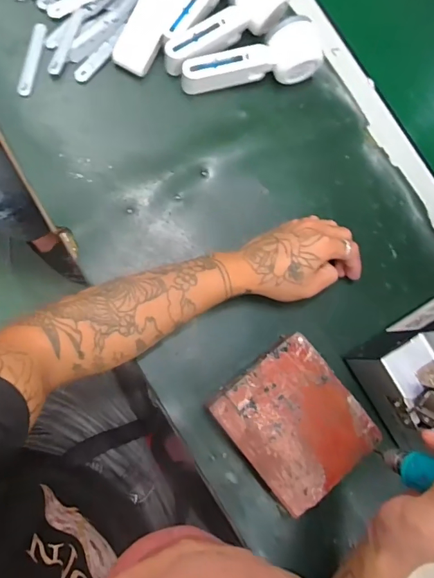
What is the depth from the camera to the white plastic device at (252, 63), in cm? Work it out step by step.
Opposite edges: (183, 92), (318, 36)
True size across the view ≈ 17.7 cm
Apparent size = √((318 - 183)² + (92 - 36)²) = 146 px
Focal length ≈ 440 px
Depth = focal length · true size / apparent size = 440 · 17.7 / 146 = 53.3 cm
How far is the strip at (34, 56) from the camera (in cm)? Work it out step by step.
Opposite edges: (41, 23), (22, 97)
True size across the view ≈ 9.0 cm
Apparent size = √((41 - 22)² + (97 - 23)²) = 76 px
Depth = focal length · true size / apparent size = 440 · 9.0 / 76 = 52.1 cm
